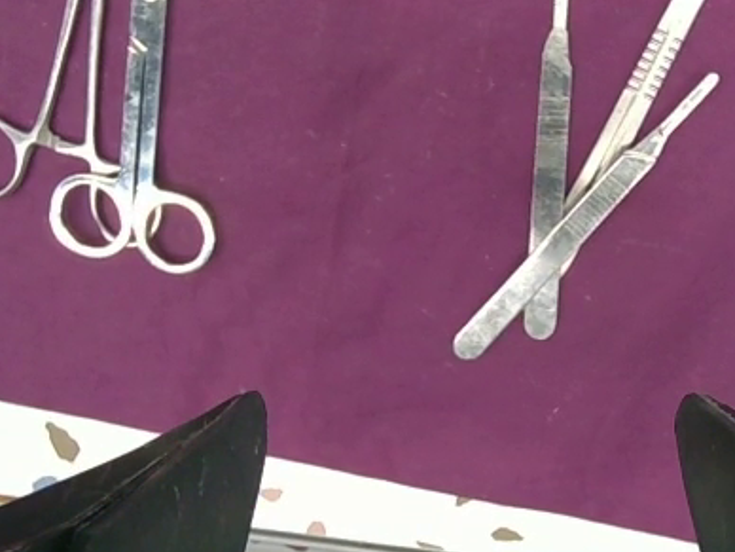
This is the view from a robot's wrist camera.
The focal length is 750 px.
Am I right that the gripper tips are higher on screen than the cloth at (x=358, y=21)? No
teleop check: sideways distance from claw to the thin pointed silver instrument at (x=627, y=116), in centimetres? 4.8 centimetres right
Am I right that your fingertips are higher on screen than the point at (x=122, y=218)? No
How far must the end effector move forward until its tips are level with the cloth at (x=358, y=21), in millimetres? ~129 millimetres
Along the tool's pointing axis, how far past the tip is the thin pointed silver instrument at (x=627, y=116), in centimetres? ~11.5 centimetres
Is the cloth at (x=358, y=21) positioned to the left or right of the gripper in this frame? Left
